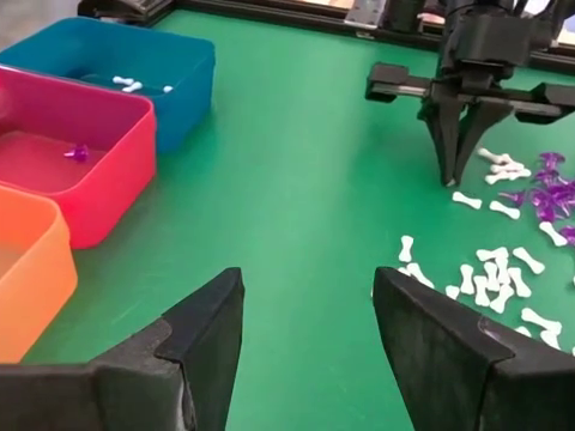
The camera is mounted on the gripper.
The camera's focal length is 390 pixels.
Q: Measure the straight-line distance from the point at <430, 111> to the point at <386, 41>. Report lengths in mm. Leave out the unit.
A: 288
Q: What's the depth of the point at <446, 116> in this frame? Report lengths in mm. Leave out the unit.
A: 367
Q: Estimate the camera's range to the point at <43, 78>. Report lengths in mm. Leave out the unit.
A: 336
